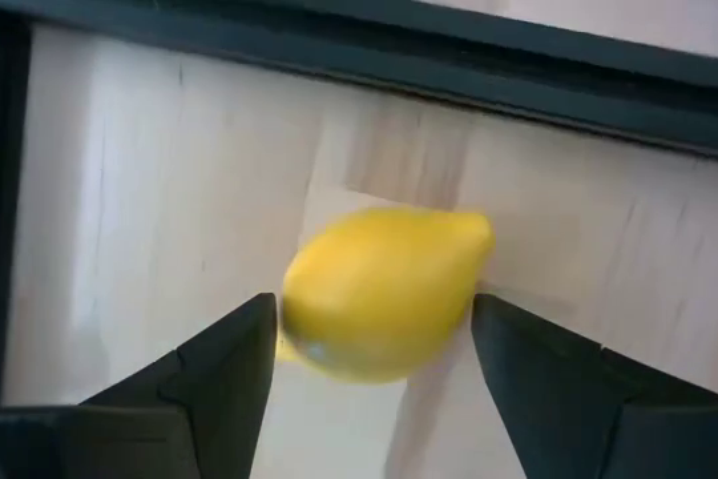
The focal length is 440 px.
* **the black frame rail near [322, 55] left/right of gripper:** Left
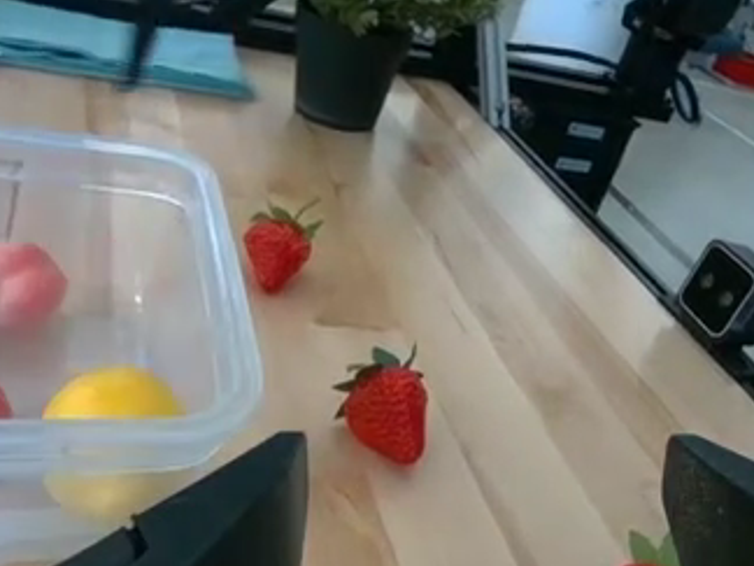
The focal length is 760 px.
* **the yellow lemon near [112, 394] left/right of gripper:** Left
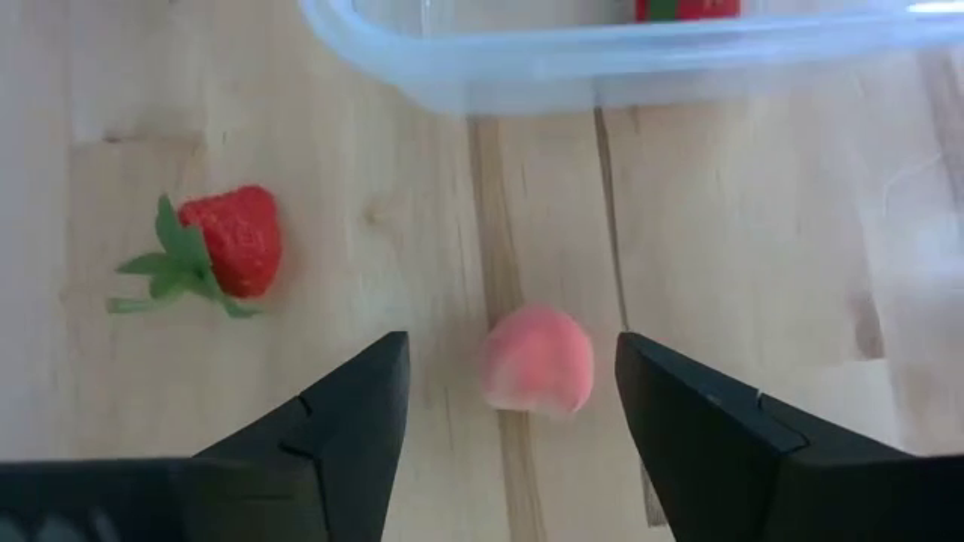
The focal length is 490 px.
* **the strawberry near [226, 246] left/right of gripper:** Left
